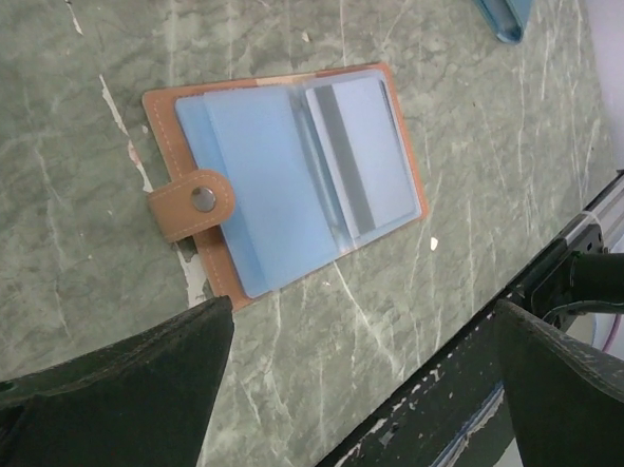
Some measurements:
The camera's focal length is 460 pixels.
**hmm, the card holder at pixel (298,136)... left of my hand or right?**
left

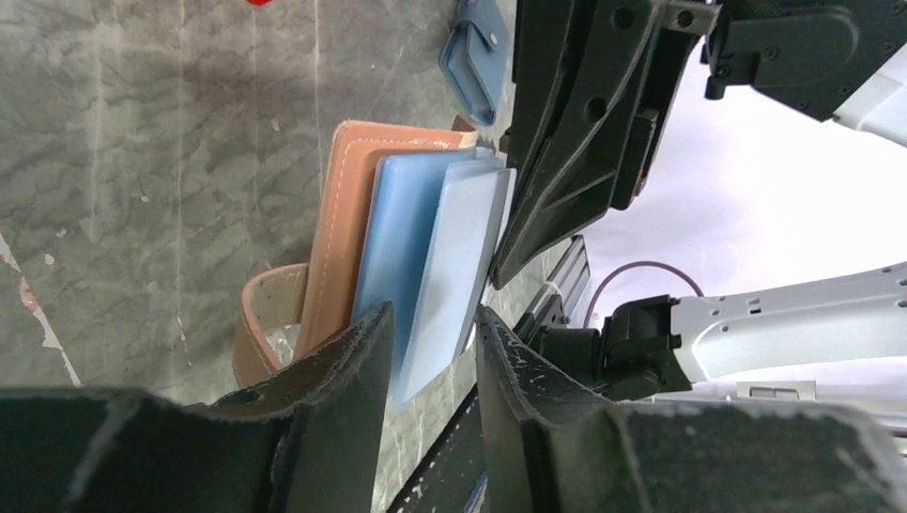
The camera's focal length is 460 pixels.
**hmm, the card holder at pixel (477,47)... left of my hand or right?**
right

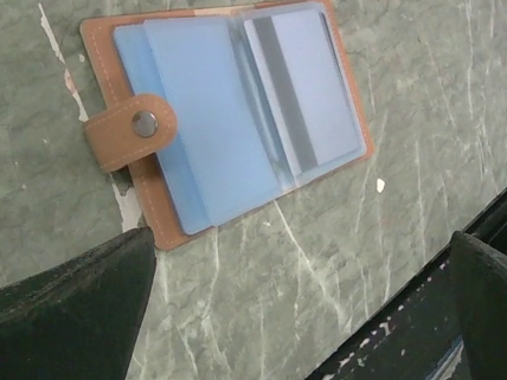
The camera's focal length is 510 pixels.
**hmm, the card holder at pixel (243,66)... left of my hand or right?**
left

